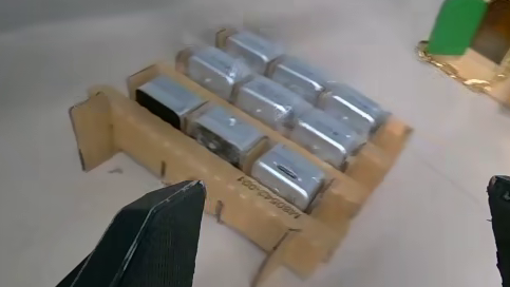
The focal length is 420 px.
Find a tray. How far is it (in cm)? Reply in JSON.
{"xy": [288, 217], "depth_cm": 23.9}
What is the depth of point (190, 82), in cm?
29.5
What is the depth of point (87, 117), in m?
0.250
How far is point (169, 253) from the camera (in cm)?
7.8
